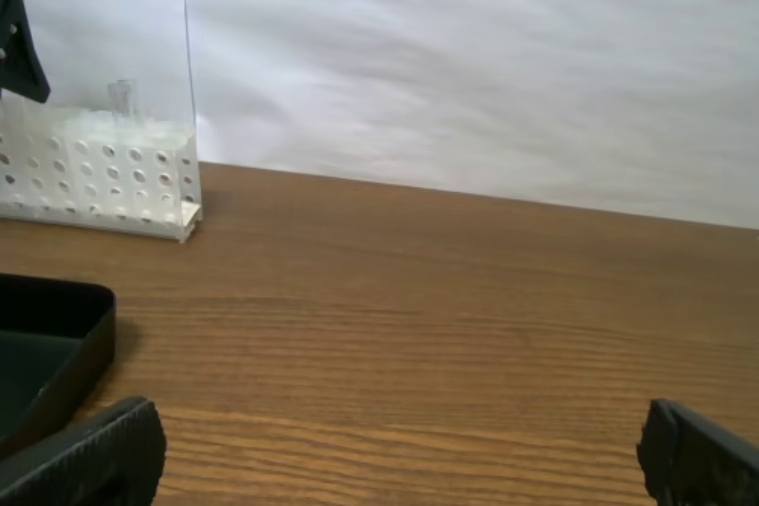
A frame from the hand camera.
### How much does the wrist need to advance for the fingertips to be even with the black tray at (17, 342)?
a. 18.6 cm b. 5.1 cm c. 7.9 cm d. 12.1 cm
a.

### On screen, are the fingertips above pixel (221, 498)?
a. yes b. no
a.

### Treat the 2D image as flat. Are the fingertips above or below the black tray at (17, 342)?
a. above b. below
b.

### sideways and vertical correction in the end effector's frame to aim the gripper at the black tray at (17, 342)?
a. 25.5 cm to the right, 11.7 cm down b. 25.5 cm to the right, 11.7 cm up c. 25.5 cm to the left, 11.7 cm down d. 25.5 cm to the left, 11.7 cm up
c.

